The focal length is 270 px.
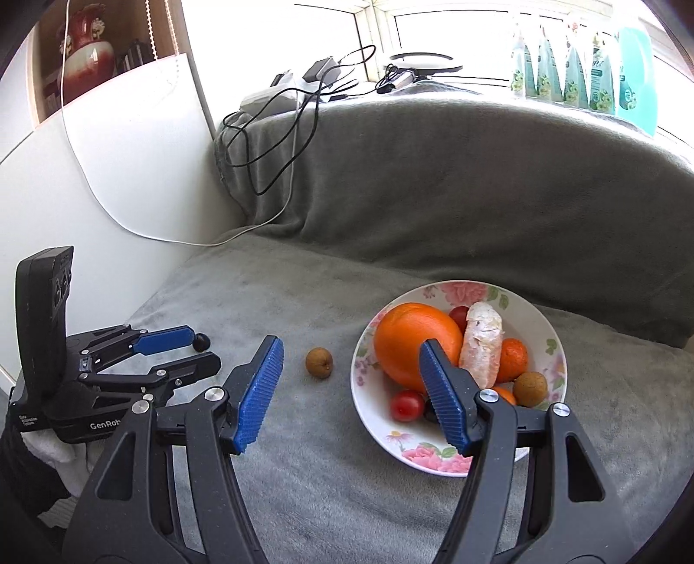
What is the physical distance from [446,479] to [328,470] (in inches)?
3.53

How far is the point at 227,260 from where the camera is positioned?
0.409 m

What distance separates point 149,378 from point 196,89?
490 millimetres

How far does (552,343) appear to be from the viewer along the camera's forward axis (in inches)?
6.71

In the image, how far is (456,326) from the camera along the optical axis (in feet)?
0.593

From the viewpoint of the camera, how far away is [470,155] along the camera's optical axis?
0.694 ft

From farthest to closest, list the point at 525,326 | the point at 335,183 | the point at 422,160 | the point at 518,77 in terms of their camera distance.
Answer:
the point at 518,77 → the point at 335,183 → the point at 422,160 → the point at 525,326

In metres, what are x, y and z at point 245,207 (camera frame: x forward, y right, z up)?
(0.479, -0.201, 0.129)

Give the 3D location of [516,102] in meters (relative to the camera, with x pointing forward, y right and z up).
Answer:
(0.171, 0.152, 0.157)

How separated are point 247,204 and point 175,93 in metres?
0.267

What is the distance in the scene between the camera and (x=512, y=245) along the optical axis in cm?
23.9

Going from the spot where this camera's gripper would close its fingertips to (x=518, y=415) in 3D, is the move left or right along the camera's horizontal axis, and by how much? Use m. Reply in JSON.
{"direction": "right", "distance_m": 0.053}

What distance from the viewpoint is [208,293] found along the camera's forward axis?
35.6 centimetres

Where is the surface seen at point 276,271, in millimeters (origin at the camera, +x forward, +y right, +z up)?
(360, -100, 3)

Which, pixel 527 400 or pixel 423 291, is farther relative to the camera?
pixel 423 291

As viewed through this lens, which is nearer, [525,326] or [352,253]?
[525,326]

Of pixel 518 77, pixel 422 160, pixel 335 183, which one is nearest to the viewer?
pixel 422 160

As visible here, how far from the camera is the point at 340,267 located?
340mm

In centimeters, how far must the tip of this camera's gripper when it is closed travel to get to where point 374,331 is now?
10.2

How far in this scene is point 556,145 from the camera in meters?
0.155

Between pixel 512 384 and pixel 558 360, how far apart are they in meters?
0.045

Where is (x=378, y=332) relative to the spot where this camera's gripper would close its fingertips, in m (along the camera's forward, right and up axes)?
(0.068, 0.021, -0.008)

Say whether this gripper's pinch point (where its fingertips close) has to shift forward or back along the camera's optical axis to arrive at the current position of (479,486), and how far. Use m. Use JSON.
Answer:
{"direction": "back", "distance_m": 0.089}

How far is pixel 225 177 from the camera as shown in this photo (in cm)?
43.4

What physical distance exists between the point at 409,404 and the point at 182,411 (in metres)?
0.147

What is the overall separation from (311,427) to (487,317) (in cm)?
16.3

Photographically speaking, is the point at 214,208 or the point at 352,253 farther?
the point at 214,208
